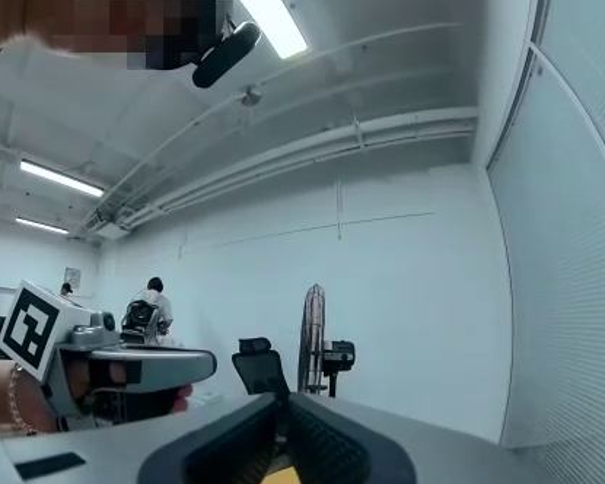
Which of the surface at column 231, row 223 and the surface at column 147, row 250 is at the greater distance from the camera? Use a full sentence. As for the surface at column 231, row 223 and the surface at column 147, row 250, the farther away is the surface at column 147, row 250.
Which one is less deep in the scene, the surface at column 242, row 184 or the surface at column 166, row 220? Use a full sentence. Between the surface at column 242, row 184 and the surface at column 166, row 220, the one closer to the camera is the surface at column 242, row 184.
what is distance of the surface at column 133, row 274 to the camera
Use a full sentence. The camera is separated from the surface at column 133, row 274 by 3.67 m.
Guess how far the surface at column 216, row 222 is from the lens. Use a full sentence. From the lens, the surface at column 216, row 222 is about 3.10 m away.
